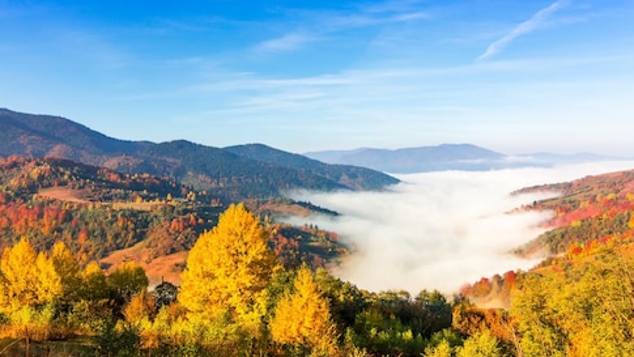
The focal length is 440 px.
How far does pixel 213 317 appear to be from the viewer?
26522 millimetres

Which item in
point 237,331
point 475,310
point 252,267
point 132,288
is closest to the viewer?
point 237,331

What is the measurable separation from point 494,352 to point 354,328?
588 inches

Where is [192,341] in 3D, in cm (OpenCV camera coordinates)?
(-322, 423, 1102)

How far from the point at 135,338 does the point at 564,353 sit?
3560 cm

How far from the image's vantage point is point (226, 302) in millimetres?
27871

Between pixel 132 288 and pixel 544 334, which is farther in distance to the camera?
pixel 132 288

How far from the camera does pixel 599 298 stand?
3669 cm

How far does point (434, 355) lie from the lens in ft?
111

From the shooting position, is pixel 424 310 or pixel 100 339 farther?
pixel 424 310

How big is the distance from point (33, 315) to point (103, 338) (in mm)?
23142

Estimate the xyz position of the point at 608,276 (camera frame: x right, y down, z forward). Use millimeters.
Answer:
(22024, 7549, 35268)

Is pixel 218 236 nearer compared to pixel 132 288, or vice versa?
pixel 218 236

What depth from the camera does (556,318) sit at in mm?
44114

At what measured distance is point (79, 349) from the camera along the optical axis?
14794 mm

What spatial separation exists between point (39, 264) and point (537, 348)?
4542 cm

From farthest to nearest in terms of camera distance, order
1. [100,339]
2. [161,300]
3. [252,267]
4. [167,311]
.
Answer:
[161,300] → [167,311] → [252,267] → [100,339]

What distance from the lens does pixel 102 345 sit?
9.80 meters

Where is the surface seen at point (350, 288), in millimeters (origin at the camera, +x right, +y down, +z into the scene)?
(4593, 15428, 61594)

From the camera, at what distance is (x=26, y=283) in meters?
40.4

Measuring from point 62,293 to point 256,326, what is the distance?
2606 cm

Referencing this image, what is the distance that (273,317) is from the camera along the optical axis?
2920 centimetres

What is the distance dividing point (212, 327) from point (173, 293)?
48533 millimetres
